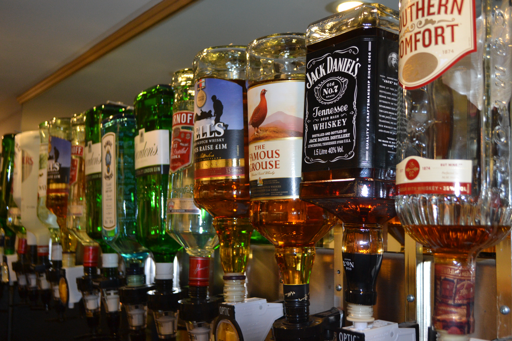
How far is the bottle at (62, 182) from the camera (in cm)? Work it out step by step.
Edges: (55, 117), (63, 266)
True span ≈ 35.1 cm
Span in pixels = √((63 - 55)² + (266 - 117)²) = 149 px
Focal length ≈ 600 px
Depth = focal length × true span / span in pixels = 600 × 35.1 / 149 = 141.3 cm
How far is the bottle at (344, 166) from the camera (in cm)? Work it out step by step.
Edges: (362, 4), (356, 329)
True span ≈ 34.4 cm
Span in pixels = √((362 - 356)² + (329 - 4)²) = 325 px
Depth = focal length × true span / span in pixels = 600 × 34.4 / 325 = 63.5 cm
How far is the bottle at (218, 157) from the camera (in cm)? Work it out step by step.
Edges: (217, 46), (225, 301)
True span ≈ 35.1 cm
Span in pixels = √((225 - 217)² + (301 - 46)²) = 255 px
Depth = focal length × true span / span in pixels = 600 × 35.1 / 255 = 82.6 cm
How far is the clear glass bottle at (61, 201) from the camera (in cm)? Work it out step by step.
Edges: (56, 117), (63, 267)
True span ≈ 35.3 cm
Span in pixels = √((63 - 56)² + (267 - 117)²) = 150 px
Depth = focal length × true span / span in pixels = 600 × 35.3 / 150 = 141.2 cm
